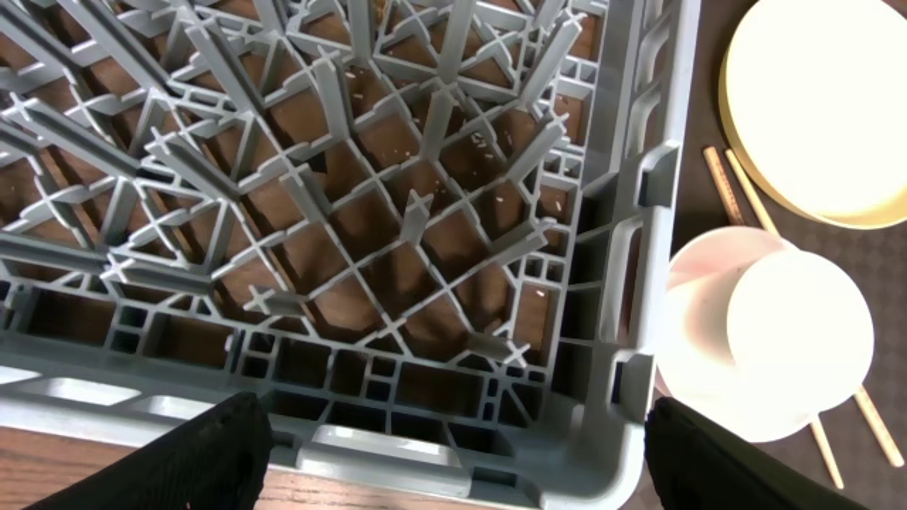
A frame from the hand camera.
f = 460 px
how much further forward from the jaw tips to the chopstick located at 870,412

163 mm

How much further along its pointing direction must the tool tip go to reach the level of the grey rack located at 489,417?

127 mm

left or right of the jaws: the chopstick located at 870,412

Right

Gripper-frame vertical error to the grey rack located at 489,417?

Down by 129 mm

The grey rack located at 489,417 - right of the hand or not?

Yes

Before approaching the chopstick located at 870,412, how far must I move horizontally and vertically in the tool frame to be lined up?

Right by 284 mm and down by 163 mm

